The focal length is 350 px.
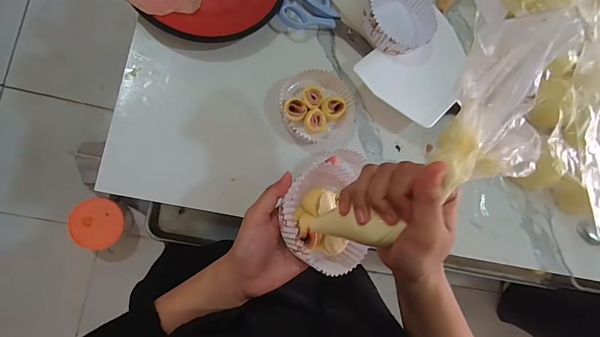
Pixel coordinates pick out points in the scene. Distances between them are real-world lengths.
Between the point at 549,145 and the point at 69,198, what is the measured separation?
52.89 inches

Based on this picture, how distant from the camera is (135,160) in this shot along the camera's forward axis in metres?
0.430

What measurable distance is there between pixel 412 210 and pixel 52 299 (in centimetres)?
134.6

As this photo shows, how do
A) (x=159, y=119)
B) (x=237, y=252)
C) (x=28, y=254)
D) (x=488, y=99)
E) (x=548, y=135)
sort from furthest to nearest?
(x=28, y=254)
(x=548, y=135)
(x=159, y=119)
(x=237, y=252)
(x=488, y=99)

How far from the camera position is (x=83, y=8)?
3.737 ft

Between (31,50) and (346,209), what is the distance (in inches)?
53.80

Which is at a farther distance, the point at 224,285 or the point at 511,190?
the point at 511,190

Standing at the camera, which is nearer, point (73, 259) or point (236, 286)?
point (236, 286)

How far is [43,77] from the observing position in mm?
1153

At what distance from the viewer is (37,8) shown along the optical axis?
3.821 feet

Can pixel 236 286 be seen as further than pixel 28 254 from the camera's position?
No

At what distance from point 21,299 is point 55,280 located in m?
0.105

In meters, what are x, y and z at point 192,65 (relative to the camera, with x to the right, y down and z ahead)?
(-0.142, -0.136, 0.458)

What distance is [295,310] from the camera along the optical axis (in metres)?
0.343

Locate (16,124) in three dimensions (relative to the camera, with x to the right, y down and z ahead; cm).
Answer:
(-93.4, -14.6, 112.8)

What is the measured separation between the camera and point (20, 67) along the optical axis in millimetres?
1154

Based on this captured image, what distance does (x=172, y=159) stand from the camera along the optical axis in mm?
447

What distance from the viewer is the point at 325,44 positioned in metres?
0.499

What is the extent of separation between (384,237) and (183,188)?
28.8 centimetres

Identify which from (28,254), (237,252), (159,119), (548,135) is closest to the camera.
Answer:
(237,252)

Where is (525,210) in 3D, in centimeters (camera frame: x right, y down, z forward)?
(34.2, 6.5, 54.0)

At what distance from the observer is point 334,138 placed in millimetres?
483

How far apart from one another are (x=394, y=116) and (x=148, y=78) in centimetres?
33.2
